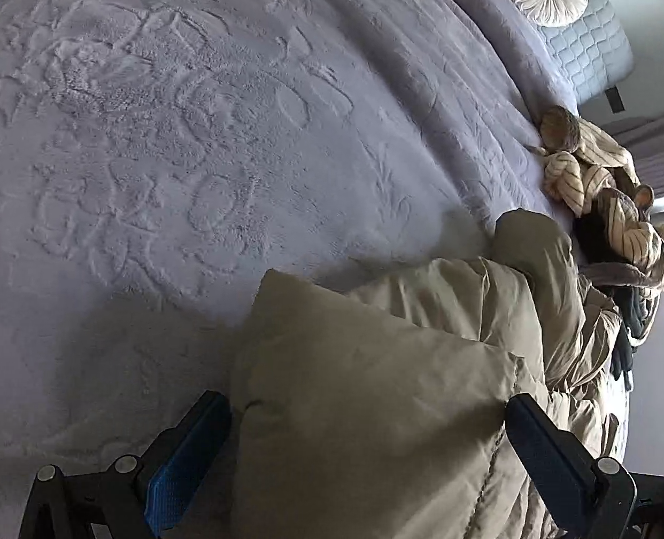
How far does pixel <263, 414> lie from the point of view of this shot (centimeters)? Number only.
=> 8.6
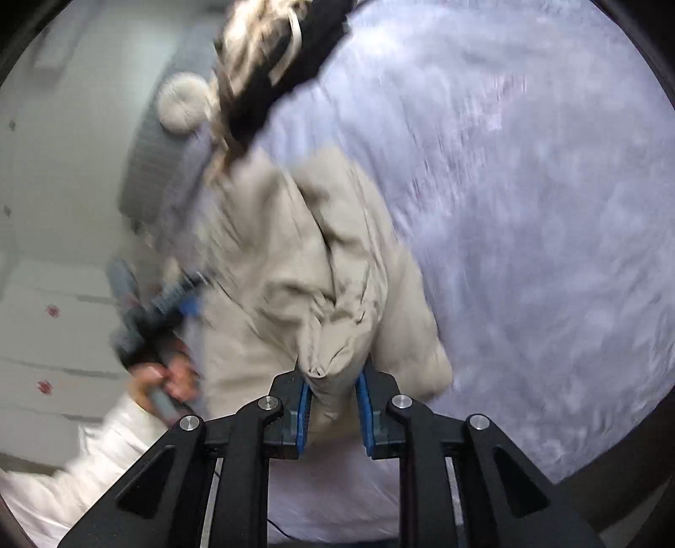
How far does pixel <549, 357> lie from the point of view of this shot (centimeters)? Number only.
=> 11.4
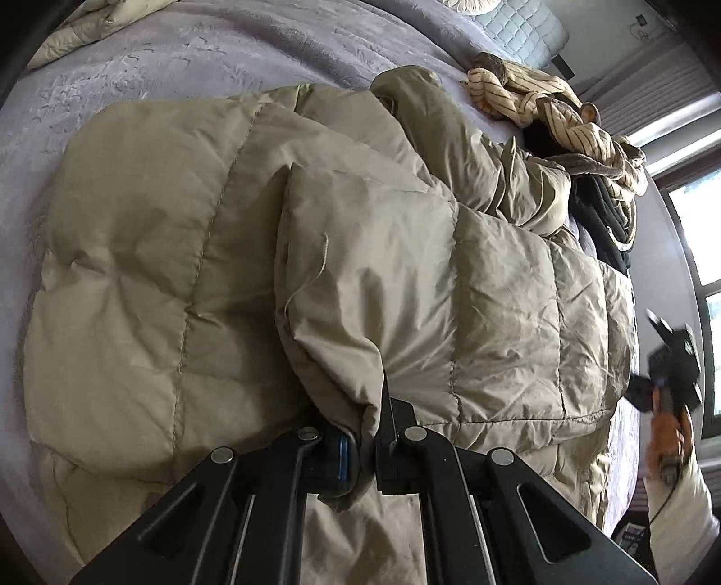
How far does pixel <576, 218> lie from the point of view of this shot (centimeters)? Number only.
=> 38.0
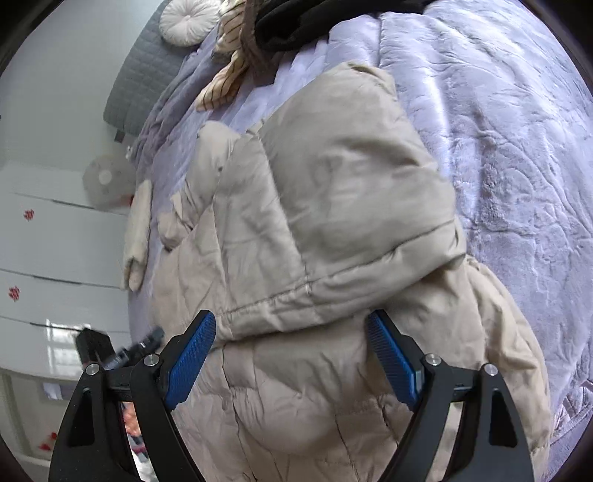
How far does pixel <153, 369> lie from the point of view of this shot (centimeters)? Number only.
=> 6.5
